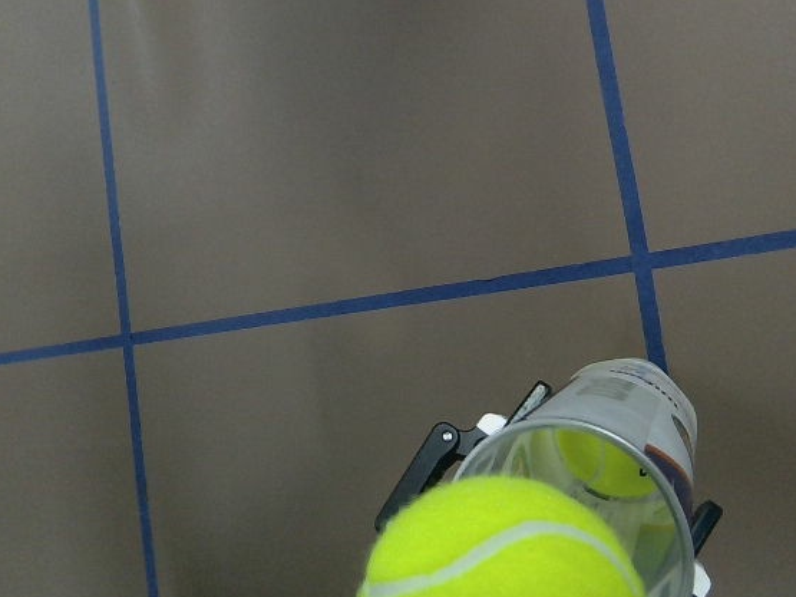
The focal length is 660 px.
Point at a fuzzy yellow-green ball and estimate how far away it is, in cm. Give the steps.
Position in the image: (484, 547)
Edge pixels: (375, 547), (621, 547)
Apparent size = 621 − 375 = 246 px
True size ≈ 5.1 cm
Depth = focal length × true size ÷ apparent size = 660 × 5.1 ÷ 246 = 13.7 cm
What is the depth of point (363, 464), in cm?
45.2
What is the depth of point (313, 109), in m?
0.470
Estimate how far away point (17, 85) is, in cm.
57.6
